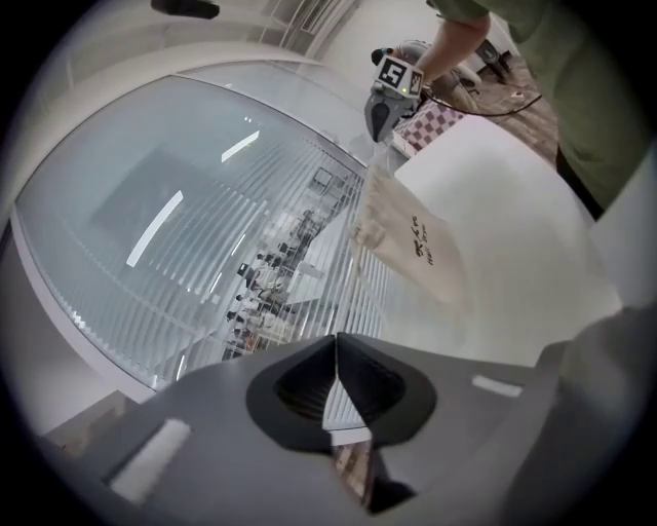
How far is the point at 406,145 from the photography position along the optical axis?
1064 mm

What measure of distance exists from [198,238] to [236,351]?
28.5cm

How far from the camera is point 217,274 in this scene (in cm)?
31.9

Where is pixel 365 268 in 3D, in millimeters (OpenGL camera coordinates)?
(125, -24, -525)

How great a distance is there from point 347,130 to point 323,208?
2.320 feet

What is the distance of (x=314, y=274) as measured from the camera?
0.448m

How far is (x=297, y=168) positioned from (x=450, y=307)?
659 millimetres

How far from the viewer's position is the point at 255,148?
45.8cm

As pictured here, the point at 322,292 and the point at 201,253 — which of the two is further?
the point at 322,292

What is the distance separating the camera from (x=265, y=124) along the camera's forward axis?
0.507m

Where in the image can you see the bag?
(417, 252)

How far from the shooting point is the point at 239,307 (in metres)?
0.327

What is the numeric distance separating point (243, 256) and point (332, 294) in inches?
10.47

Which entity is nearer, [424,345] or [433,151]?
[424,345]

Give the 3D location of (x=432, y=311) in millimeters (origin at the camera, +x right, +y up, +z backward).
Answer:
(265, -130, -346)

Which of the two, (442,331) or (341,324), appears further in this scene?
(341,324)

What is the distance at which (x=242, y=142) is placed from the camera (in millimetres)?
437

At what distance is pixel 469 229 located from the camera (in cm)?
33.9
